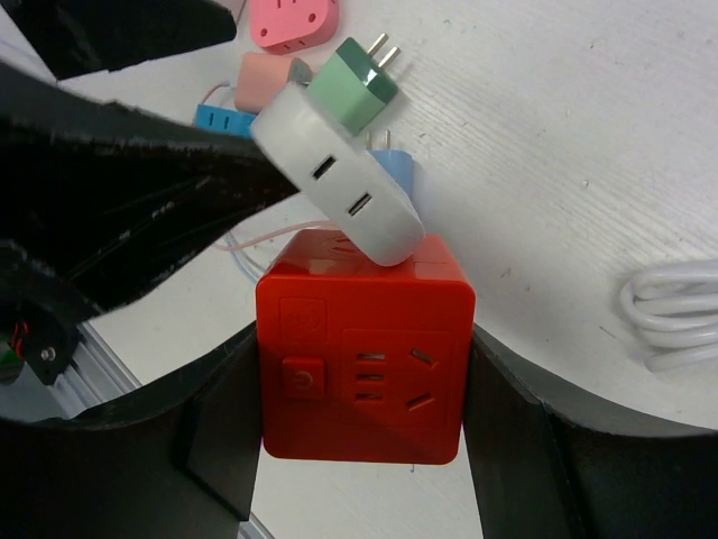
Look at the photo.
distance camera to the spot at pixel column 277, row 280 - 0.11 m
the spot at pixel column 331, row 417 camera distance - 0.13 m
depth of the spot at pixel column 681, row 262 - 0.22 m
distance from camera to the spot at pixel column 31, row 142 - 0.09 m
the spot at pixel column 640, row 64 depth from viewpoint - 0.23 m
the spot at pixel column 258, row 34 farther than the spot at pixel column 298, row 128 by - 0.21 m
